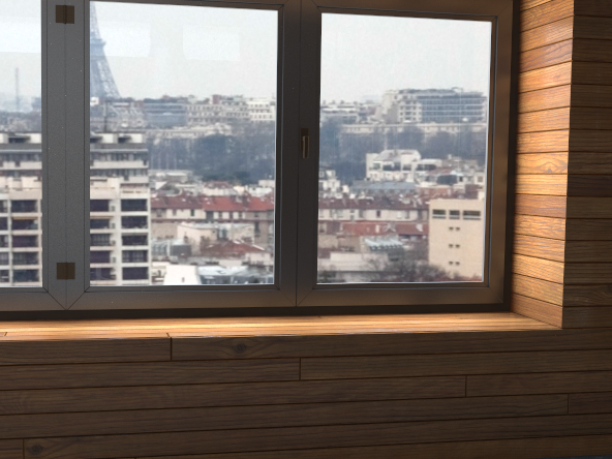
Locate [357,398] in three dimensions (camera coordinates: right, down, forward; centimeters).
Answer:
(20, 65, 354)

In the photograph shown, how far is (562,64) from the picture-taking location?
3.73 meters

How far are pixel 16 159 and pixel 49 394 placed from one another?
3.22 feet

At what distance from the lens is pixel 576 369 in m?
3.75

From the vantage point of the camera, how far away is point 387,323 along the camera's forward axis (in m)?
3.78

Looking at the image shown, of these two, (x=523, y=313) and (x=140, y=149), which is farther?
(x=523, y=313)

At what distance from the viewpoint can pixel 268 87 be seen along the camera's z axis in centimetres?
386

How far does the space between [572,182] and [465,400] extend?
0.97 m

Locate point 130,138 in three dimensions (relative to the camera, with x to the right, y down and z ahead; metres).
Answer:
(-0.72, -0.37, 3.74)

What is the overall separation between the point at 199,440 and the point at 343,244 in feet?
3.56

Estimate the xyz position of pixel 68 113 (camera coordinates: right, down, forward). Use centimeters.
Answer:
(-95, -47, 366)

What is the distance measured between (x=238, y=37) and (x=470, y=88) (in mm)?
1054

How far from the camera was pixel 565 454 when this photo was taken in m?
3.76

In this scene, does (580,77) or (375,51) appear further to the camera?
(375,51)

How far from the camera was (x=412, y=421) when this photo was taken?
3.61 metres

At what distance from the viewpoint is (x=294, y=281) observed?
3.92 metres

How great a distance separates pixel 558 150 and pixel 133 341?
6.09 feet

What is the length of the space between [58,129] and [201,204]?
2.13 ft

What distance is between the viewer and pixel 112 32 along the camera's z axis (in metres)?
3.70

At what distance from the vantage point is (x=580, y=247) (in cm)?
372

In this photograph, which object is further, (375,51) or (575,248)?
(375,51)
